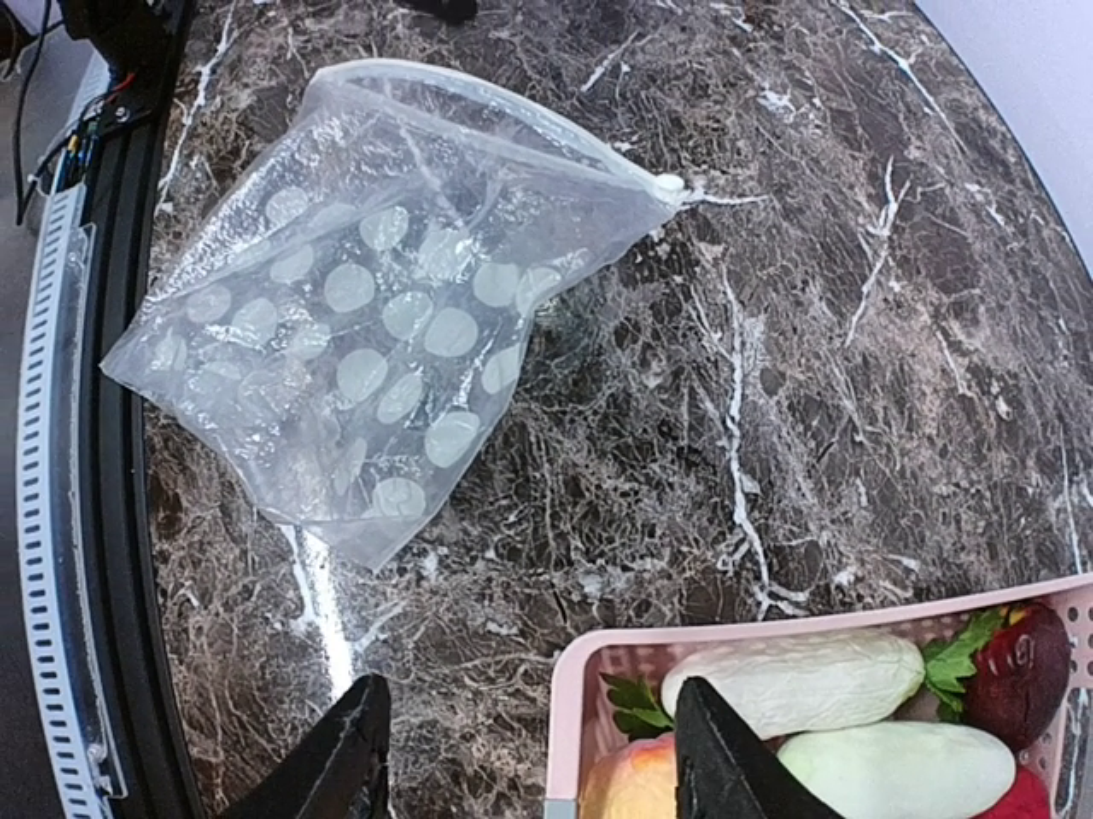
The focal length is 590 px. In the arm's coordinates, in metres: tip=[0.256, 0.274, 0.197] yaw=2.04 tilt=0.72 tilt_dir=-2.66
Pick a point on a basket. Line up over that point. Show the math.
Basket: pixel (578, 695)
Where the gripper would land: (539, 620)
Offset right in the picture ≈ 0.013 m
Offset up in the picture ≈ -0.020 m
Picture right, in the arm's axes = (cos(yaw), sin(yaw)) = (cos(2.04), sin(2.04)) = (-0.452, 0.892)
Picture up, in the arm's axes = (-sin(yaw), cos(yaw)) = (-0.892, -0.452)
Move = offset right × picture right + offset up × picture up = 0.013 × (-0.452, 0.892) + (-0.020) × (-0.892, -0.452) = (0.012, 0.021) m
New position = tip + move = (0.256, 0.274) + (0.012, 0.021) = (0.268, 0.295) m
Distance to move = √(0.012² + 0.021²) = 0.024 m
Lined up before the move (within 0.02 m)? 0.024 ≥ 0.02, so no
